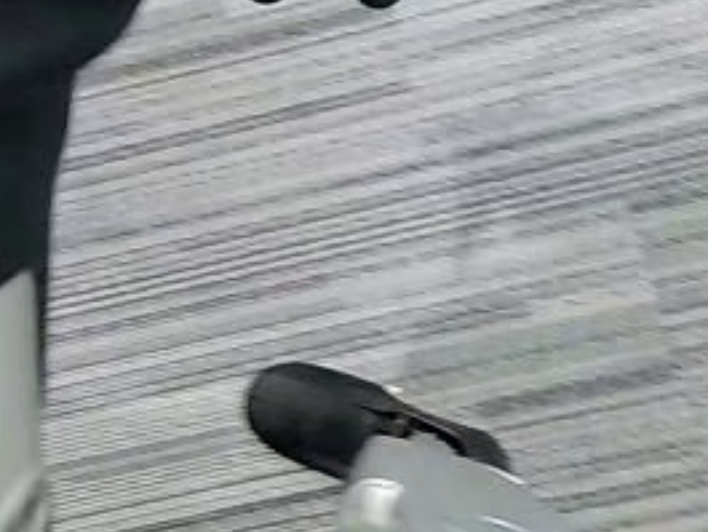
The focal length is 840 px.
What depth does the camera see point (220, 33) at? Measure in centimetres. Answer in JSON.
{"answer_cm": 66.0}

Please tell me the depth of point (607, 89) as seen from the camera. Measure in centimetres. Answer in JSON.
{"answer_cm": 62.6}

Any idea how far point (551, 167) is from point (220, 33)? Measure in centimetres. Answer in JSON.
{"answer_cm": 28.1}

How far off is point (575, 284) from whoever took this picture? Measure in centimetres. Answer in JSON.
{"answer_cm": 60.6}

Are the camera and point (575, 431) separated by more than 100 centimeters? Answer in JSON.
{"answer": false}

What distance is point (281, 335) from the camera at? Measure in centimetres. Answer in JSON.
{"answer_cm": 61.9}

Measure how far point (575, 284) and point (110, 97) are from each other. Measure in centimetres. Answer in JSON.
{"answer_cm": 38.7}

